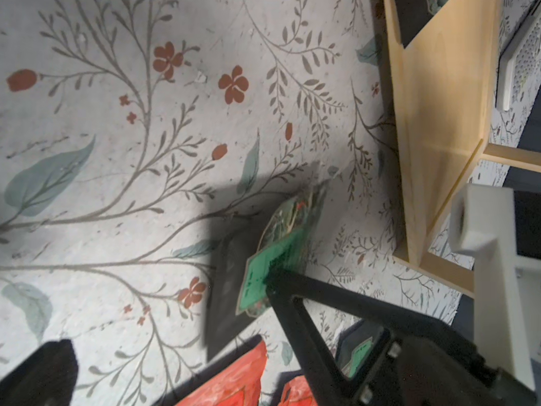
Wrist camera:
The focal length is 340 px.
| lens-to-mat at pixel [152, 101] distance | 12.6 centimetres |
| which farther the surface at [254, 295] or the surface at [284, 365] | The surface at [284, 365] |
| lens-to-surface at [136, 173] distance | 13.1 centimetres |
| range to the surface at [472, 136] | 37.7 centimetres |
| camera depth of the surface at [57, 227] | 11.5 centimetres |
